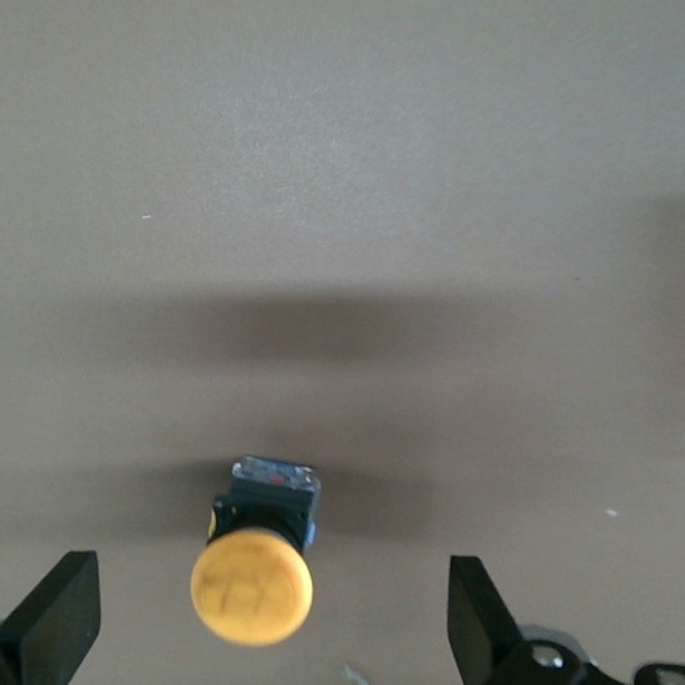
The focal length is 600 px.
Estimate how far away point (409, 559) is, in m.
0.270
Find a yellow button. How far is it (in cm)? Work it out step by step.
Position in the image: (250, 579)
Edge pixels: (209, 546), (293, 630)
Apparent size = √((293 - 209)² + (630 - 546)²) = 119 px
Actual size ≈ 3.8 cm
Distance = focal length · actual size / apparent size = 600 · 3.8 / 119 = 19.2 cm
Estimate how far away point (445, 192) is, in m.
0.242
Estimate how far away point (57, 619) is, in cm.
12.6
